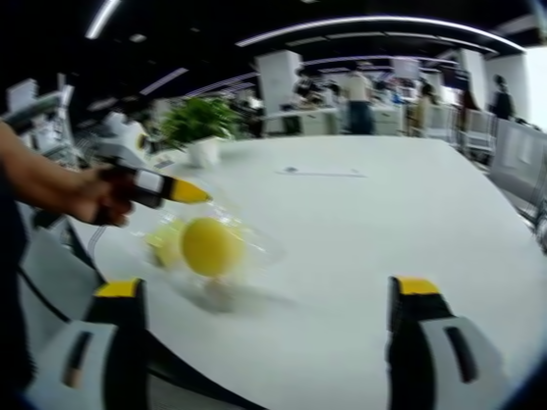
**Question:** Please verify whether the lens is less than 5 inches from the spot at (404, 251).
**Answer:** No.

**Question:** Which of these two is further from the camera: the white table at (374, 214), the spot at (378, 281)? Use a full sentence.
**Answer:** Between the white table at (374, 214) and the spot at (378, 281), the one lying at greater depth is the white table at (374, 214).

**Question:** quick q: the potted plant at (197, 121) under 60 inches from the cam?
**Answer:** Yes.

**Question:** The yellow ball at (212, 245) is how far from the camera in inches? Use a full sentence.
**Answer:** By my estimate, the yellow ball at (212, 245) is 9.5 inches from the camera.

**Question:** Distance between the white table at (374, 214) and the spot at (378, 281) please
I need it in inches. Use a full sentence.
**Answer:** The actual distance between the white table at (374, 214) and the spot at (378, 281) is close to 6.7 inches.

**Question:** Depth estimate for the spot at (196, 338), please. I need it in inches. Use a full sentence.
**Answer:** The spot at (196, 338) sits 8.1 inches from the camera.

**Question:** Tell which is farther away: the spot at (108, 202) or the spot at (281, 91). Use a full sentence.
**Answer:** In terms of distance to the camera, between the spot at (108, 202) and the spot at (281, 91) the larger belongs to the spot at (281, 91).

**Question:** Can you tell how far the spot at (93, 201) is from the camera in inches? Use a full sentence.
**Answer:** The depth of the spot at (93, 201) is 7.8 inches.

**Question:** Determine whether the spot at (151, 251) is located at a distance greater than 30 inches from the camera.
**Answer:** No.

